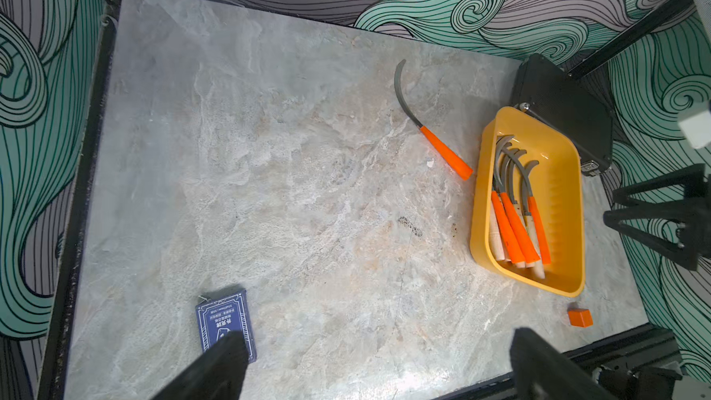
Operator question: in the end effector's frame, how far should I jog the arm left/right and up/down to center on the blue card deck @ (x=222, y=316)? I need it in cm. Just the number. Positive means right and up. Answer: [-21.4, -22.9]
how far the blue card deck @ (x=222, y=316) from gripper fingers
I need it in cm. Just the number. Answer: 36.7
